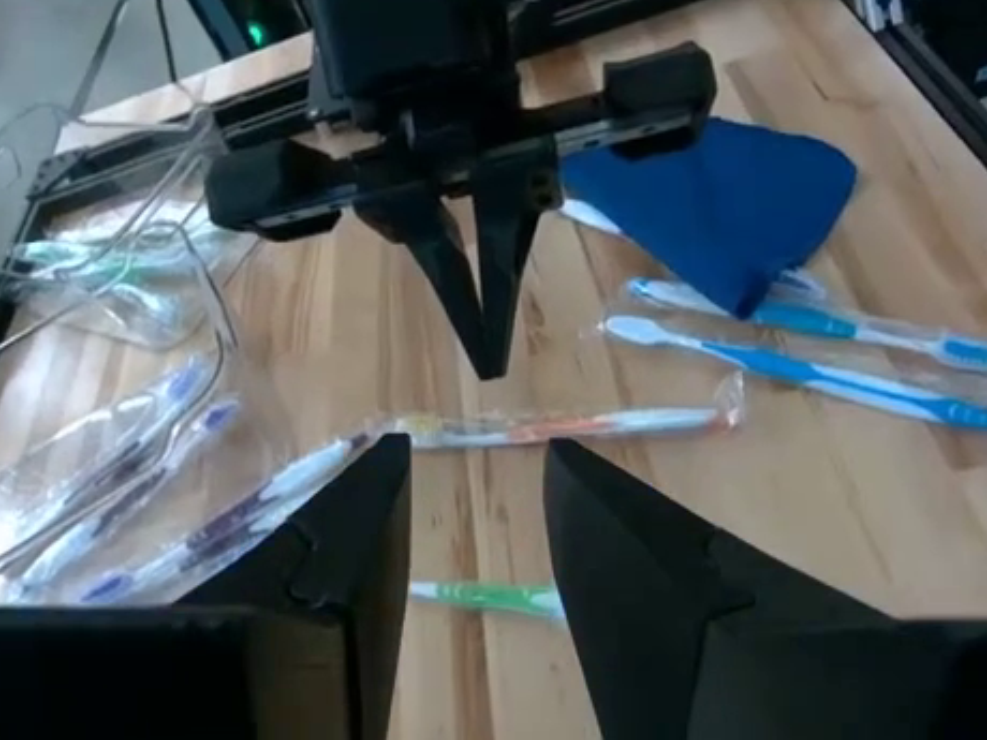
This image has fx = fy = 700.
left or right from the jaws to the green brush at 488,597:
Right
forward distance from fingertips along the gripper's pointing direction to the green brush at 488,597:
19 cm
